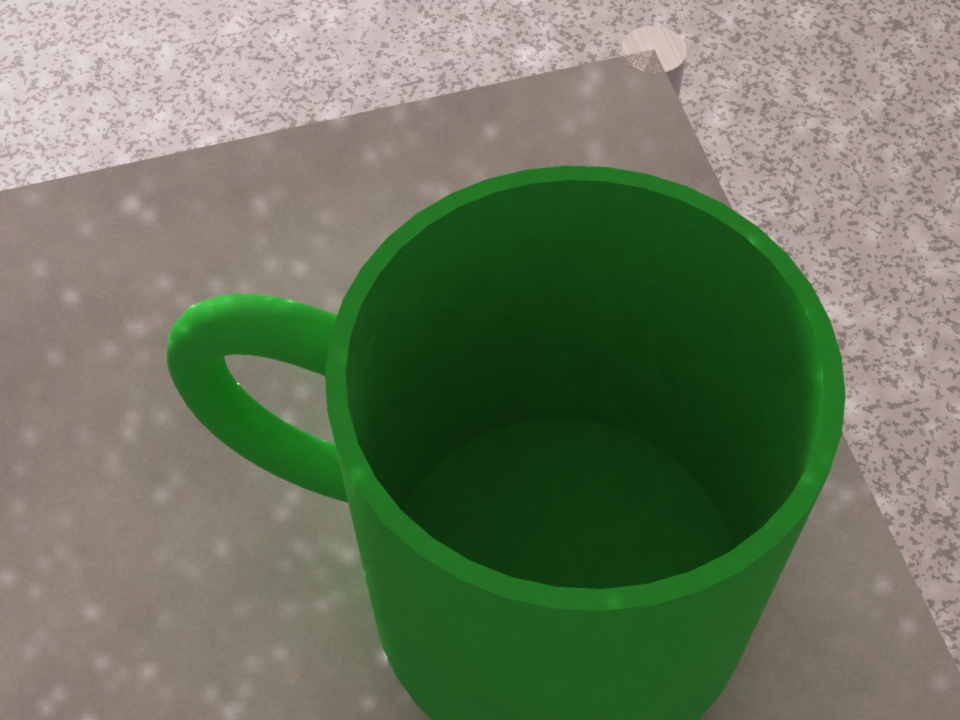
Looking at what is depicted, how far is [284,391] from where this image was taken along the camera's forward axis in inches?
11.08

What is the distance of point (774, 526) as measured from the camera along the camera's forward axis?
6.86 inches

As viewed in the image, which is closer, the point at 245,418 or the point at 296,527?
the point at 245,418

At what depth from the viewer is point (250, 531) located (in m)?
0.264

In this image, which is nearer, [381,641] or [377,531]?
[377,531]

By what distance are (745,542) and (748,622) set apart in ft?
0.120

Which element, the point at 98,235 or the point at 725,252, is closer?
the point at 725,252

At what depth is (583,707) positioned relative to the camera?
20.4 centimetres

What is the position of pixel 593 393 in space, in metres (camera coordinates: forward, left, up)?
(0.262, -0.023, -0.007)

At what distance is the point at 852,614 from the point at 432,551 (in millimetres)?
115

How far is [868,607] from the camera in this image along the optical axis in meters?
0.254

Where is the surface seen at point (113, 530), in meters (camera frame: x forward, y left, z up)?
(0.265, 0.075, -0.035)

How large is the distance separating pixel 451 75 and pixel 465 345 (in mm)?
1008

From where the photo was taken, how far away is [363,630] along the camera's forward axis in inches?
9.95

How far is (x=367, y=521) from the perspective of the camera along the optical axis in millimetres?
185

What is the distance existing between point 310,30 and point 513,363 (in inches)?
41.62

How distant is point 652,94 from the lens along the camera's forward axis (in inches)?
12.83
